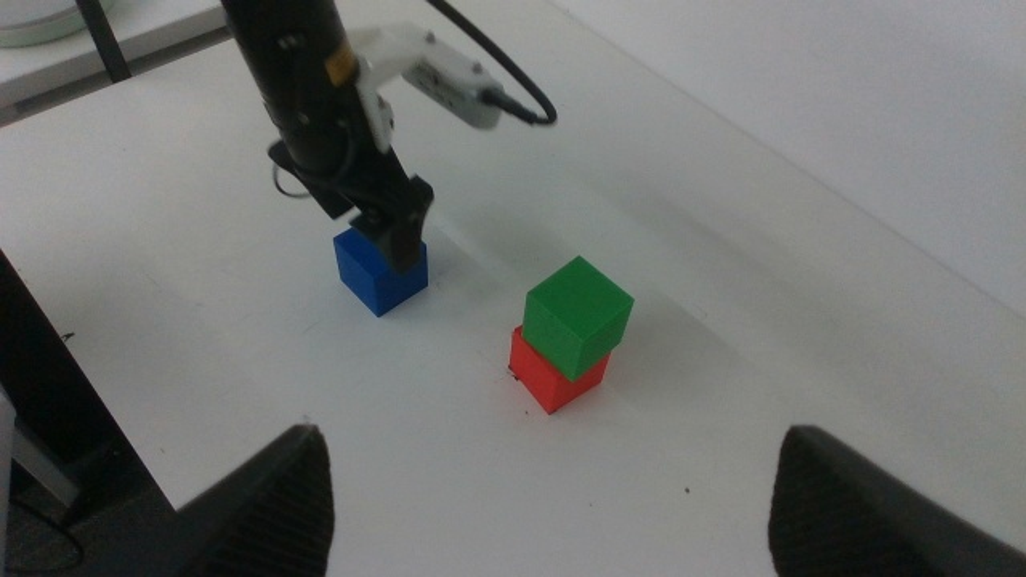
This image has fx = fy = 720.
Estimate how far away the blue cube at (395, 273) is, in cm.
54.6
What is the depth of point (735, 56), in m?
0.698
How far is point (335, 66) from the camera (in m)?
0.388
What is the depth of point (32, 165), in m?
0.624
